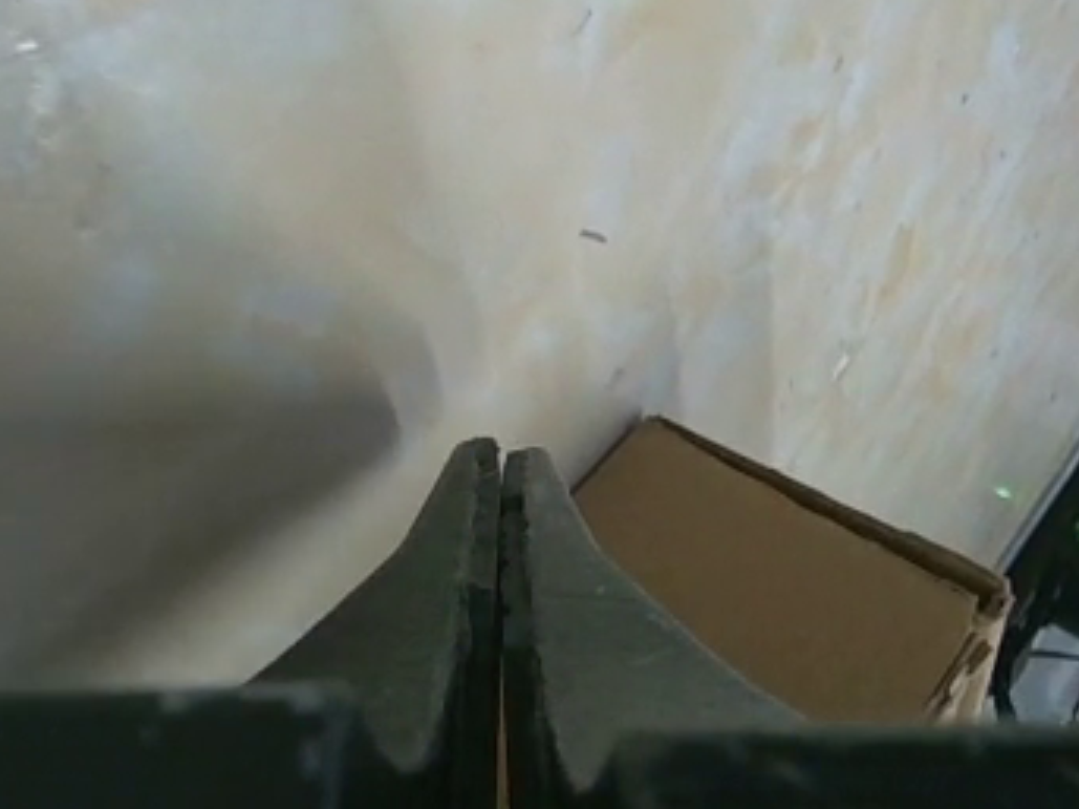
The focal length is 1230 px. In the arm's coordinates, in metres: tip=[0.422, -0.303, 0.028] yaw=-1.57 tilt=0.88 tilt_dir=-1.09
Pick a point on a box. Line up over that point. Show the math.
Box: at (854, 618)
Spot straight below the gripper: (434, 431)
Gap right in the picture ≈ 0.033 m
Gap up in the picture ≈ -0.025 m
Picture right, in the arm's axes = (cos(yaw), sin(yaw)) = (cos(-1.57), sin(-1.57)) = (0.001, -1.000)
Picture up, in the arm's axes = (-sin(yaw), cos(yaw)) = (1.000, 0.001)
Move = gap right × picture right + gap up × picture up = 0.033 × (0.001, -1.000) + (-0.025) × (1.000, 0.001) = (-0.025, -0.033) m
Target = tip + move = (0.422, -0.303) + (-0.025, -0.033) = (0.397, -0.336) m
Distance to move = √((-0.025)² + (-0.033)²) = 0.041 m
Lined up to begin with (within 0.02 m)? 0.041 ≥ 0.02, so no
